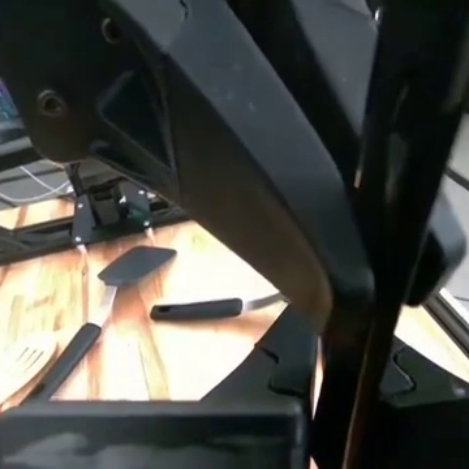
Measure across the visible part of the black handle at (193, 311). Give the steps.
True size ~ 12.0 cm
Edge pixels: (150, 315), (241, 307)
Apparent size = sqrt((241 - 150)**2 + (315 - 307)**2) = 91 px
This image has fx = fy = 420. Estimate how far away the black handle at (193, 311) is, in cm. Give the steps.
Distance from the camera = focal length * true size / apparent size = 420 * 12.0 / 91 = 55.4 cm
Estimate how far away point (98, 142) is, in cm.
9.0
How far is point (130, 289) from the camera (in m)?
0.598
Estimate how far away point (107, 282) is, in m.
0.562
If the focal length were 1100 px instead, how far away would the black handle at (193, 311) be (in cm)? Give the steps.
Distance from the camera = focal length * true size / apparent size = 1100 * 12.0 / 91 = 145.1 cm
